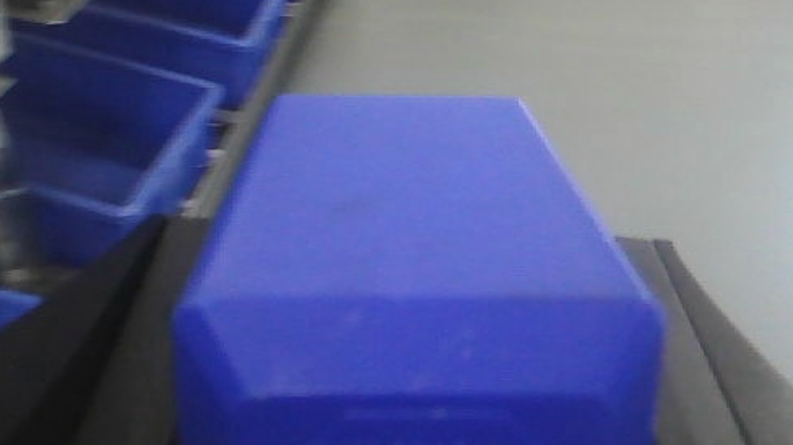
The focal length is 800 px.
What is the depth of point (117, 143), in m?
1.402
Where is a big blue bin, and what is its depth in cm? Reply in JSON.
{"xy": [418, 333], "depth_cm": 7.2}
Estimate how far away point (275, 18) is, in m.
1.683
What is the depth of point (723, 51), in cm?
218.3
